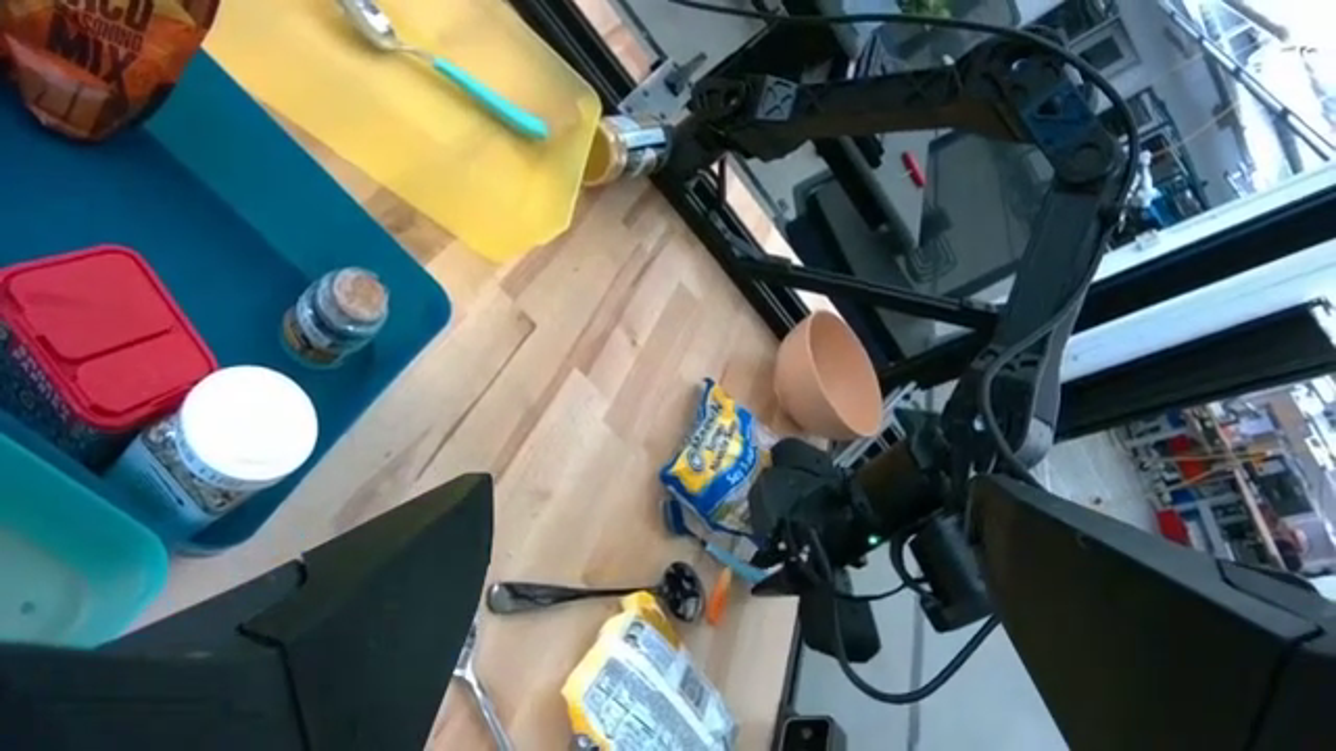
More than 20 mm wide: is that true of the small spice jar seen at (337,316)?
yes
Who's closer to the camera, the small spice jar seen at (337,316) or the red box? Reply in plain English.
the red box
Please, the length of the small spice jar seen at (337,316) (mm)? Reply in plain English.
About 60 mm.
